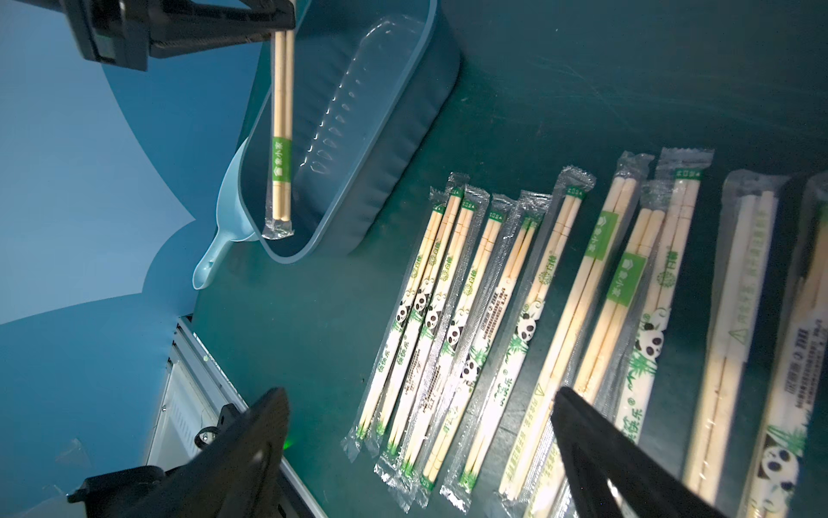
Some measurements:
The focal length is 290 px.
Query: Which is in closer range of the fingertips, the light blue scoop or the solid green label at <608, 218>?
Result: solid green label
